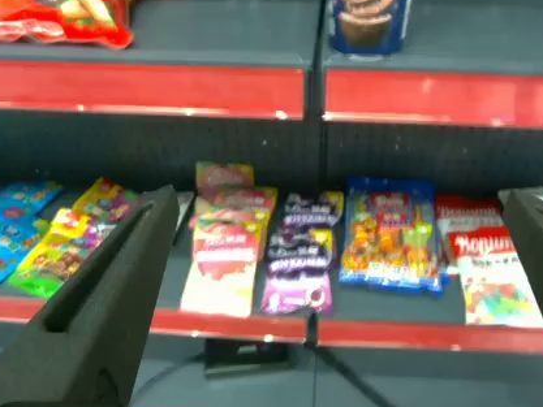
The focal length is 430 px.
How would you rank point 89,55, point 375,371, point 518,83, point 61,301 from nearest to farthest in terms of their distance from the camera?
point 61,301 → point 518,83 → point 89,55 → point 375,371

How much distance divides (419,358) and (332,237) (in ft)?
1.51

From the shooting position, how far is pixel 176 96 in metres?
0.38

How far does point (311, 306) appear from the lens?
63.8 cm

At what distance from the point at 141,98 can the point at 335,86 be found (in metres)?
0.17

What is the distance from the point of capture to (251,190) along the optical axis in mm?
822

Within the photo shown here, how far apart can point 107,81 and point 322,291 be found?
0.42 meters

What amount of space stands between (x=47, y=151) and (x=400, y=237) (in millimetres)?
690

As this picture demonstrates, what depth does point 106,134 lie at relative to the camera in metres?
0.83

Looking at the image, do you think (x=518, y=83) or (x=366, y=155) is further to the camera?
(x=366, y=155)

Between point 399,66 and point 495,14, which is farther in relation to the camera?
point 495,14

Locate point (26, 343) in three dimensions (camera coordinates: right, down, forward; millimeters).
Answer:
(-43, 25, 79)

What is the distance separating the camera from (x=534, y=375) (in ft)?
3.01

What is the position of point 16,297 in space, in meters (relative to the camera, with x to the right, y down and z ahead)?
(-0.413, 0.154, 0.729)

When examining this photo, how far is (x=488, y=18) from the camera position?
408 millimetres

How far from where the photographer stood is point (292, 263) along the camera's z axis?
69.3cm

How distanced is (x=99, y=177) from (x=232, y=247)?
36.5 cm

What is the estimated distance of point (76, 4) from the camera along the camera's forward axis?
397 mm

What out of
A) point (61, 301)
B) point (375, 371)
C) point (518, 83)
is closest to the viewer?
point (61, 301)

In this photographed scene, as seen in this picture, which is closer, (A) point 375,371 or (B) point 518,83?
(B) point 518,83

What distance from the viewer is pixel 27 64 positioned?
1.305 ft

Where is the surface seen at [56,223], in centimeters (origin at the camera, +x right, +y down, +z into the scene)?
(-38.1, 3.7, 80.1)

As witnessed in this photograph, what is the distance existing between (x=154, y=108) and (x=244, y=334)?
0.40 metres
